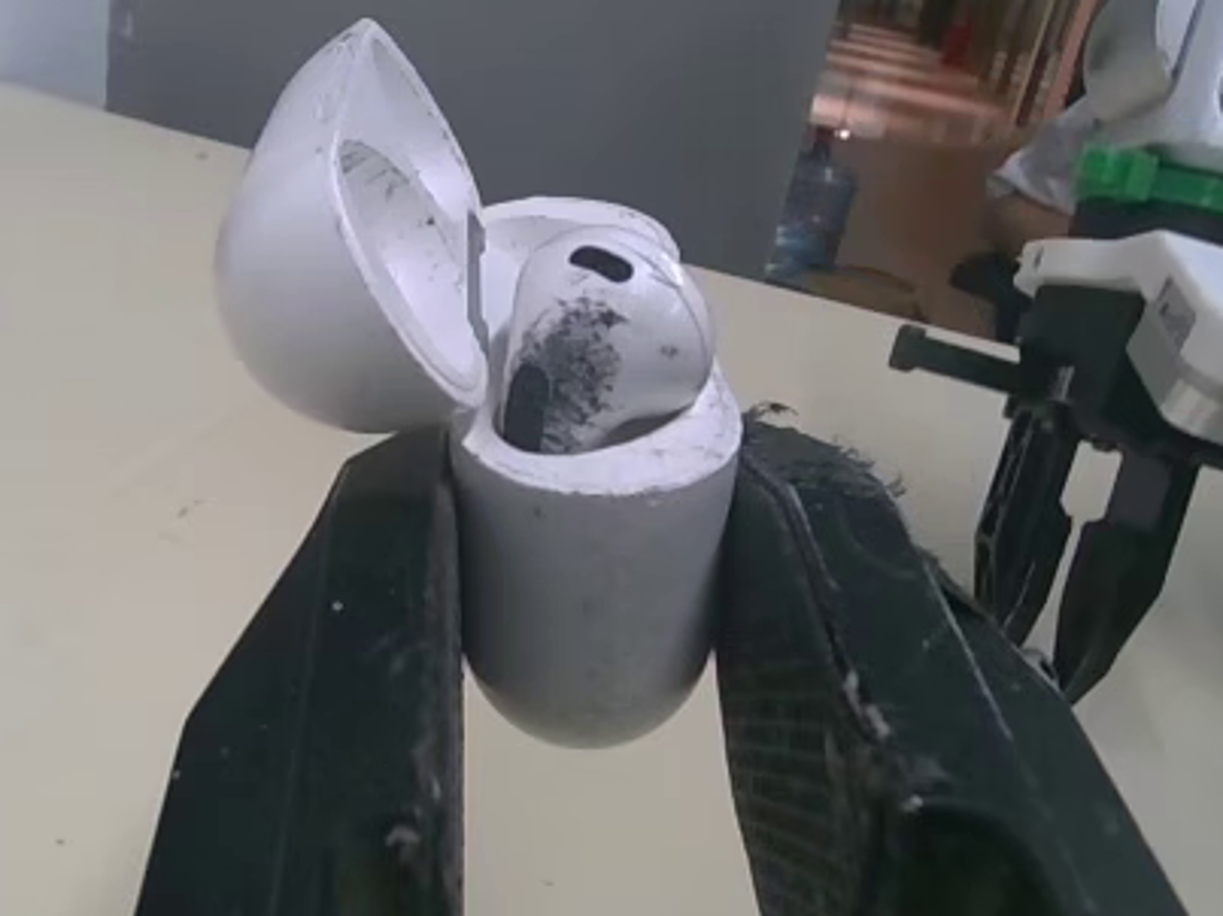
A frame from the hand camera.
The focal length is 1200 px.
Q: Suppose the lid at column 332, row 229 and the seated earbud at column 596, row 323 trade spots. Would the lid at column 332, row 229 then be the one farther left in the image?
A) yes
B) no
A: B) no
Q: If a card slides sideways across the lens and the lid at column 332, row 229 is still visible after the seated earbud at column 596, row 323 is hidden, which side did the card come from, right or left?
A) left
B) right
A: B) right
